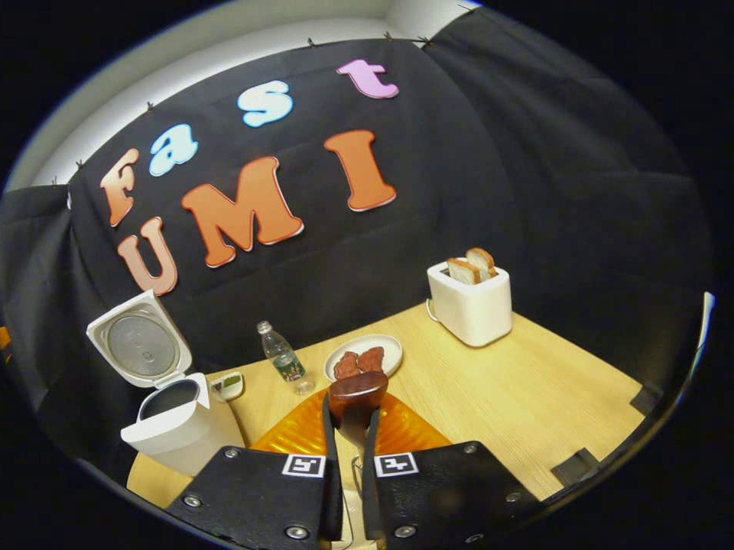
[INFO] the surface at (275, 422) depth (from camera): 17 in
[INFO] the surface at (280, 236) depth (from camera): 29 in
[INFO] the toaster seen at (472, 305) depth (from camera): 18 in
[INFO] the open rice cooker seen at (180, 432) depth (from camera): 8 in
